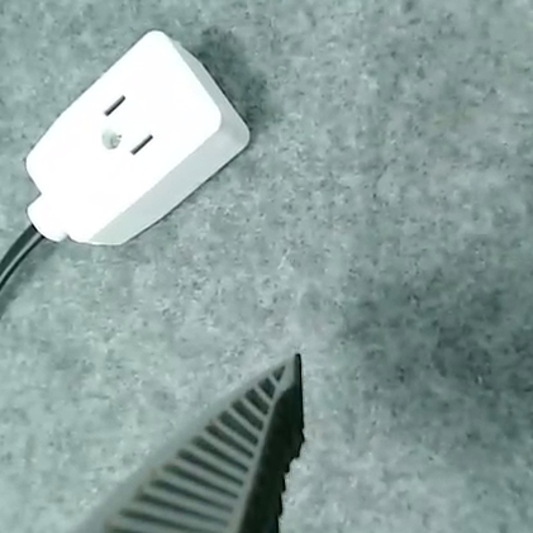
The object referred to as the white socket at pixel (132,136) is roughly five centimetres long.
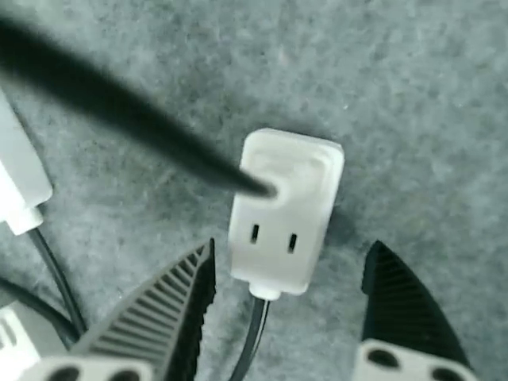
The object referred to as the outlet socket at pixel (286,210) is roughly five centimetres long.
